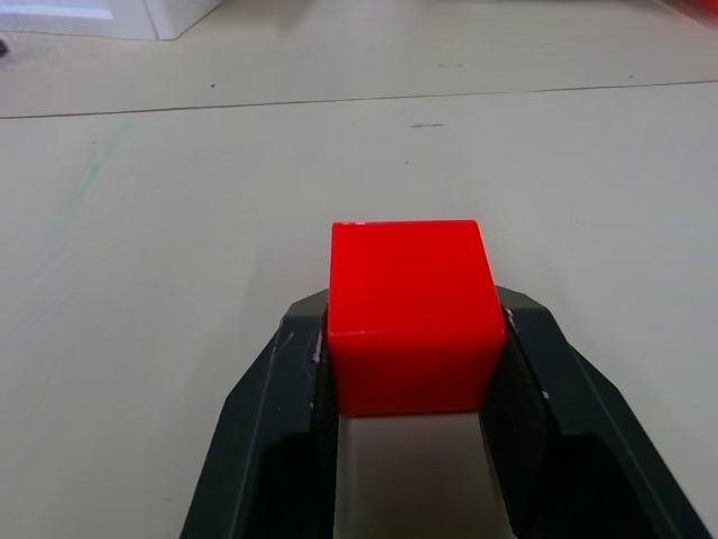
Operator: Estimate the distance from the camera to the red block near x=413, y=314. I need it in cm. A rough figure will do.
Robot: The red block near x=413, y=314 sits about 7 cm away.
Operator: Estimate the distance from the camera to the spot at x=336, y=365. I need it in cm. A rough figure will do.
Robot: The spot at x=336, y=365 sits about 7 cm away.
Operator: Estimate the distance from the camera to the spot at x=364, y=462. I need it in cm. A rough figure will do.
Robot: The spot at x=364, y=462 sits about 8 cm away.
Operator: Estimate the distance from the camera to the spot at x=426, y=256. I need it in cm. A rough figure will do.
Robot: The spot at x=426, y=256 sits about 8 cm away.
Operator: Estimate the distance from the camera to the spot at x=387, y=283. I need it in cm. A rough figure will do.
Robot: The spot at x=387, y=283 sits about 7 cm away.
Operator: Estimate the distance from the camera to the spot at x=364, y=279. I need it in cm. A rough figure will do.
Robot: The spot at x=364, y=279 sits about 8 cm away.
